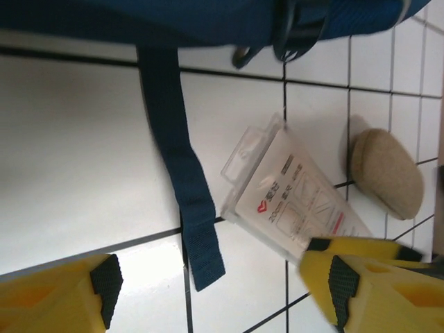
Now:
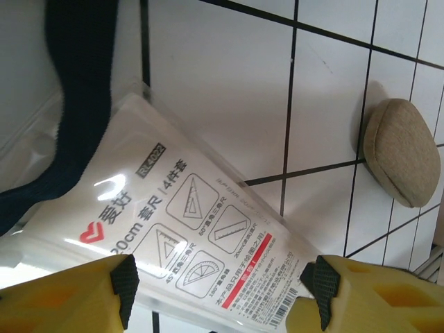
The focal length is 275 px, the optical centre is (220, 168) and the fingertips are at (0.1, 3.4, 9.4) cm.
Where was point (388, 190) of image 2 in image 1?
[379, 206]
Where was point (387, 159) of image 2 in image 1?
[373, 179]
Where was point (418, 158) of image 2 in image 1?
[400, 176]
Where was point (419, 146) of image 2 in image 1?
[399, 166]
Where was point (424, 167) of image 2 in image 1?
[407, 184]
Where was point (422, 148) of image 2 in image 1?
[403, 167]
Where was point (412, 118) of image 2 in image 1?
[390, 144]
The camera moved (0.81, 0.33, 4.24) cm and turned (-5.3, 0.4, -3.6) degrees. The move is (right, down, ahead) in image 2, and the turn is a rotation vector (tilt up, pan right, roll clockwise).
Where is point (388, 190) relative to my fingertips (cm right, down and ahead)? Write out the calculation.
Match in image 1: (379, 206)
Lens distortion: small
Corrected for the turn = (379, 206) rotated by (5.3, -0.4, 3.6) degrees = (373, 190)
Shift in x = 373 - 388 = -15 px
Pixels from centre = 373 - 220 = 153 px
Depth = (focal length · move right - pixels from centre · move ahead) / shift = (275 · 0.81 - 153 · 4.24) / (-15) = (222.75 - 648.72) / (-15) = -425.97 / (-15) = 28.4 cm
Right of the camera ≈ 17.5 cm
Down from the camera ≈ 2.3 cm
From the fingertips = (right, down, depth) - fingertips = (17.5, 2.3, 28.4) - (0.1, 3.4, 9.4) = (17.4, -1.1, 19.0) cm
Between the fingers? no
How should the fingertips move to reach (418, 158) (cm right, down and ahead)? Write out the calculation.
Match in image 1: (400, 176)
Lens distortion: small
Corrected for the turn = (400, 176) rotated by (5.3, -0.4, 3.6) degrees = (397, 162)
Shift in x = 397 - 418 = -21 px
Pixels from centre = 397 - 220 = 177 px
Depth = (focal length · move right - pixels from centre · move ahead) / shift = (275 · 0.81 - 177 · 4.24) / (-21) = (222.75 - 750.48) / (-21) = -527.73 / (-21) = 25.1 cm
Right of the camera ≈ 18.3 cm
Down from the camera ≈ -0.9 cm
From the fingertips = (right, down, depth) - fingertips = (18.3, -0.9, 25.1) - (0.1, 3.4, 9.4) = (18.2, -4.3, 15.7) cm
Between the fingers? no
